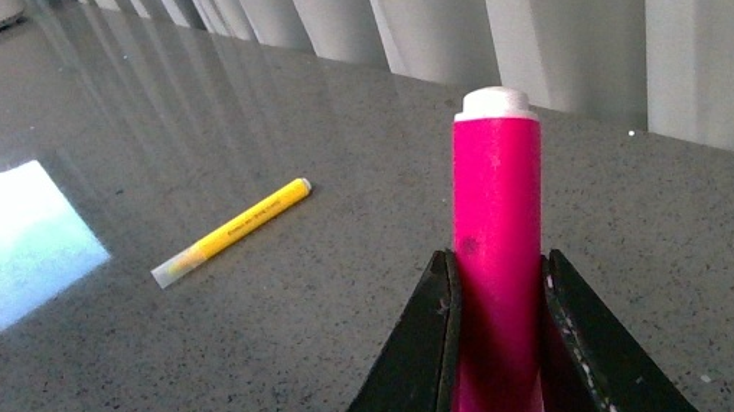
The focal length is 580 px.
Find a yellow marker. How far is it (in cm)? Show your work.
Pixel: (232, 232)
Edge pixels: (156, 281), (309, 181)
Span in pixels = √((309 − 156)² + (281 − 181)²) = 183 px
True span ≈ 13.8 cm
Depth = focal length × true span ÷ span in pixels = 580 × 13.8 ÷ 183 = 43.7 cm
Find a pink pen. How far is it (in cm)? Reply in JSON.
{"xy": [493, 248], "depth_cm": 9.1}
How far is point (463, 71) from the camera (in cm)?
59.2
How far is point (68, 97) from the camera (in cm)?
86.8
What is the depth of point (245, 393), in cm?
33.2
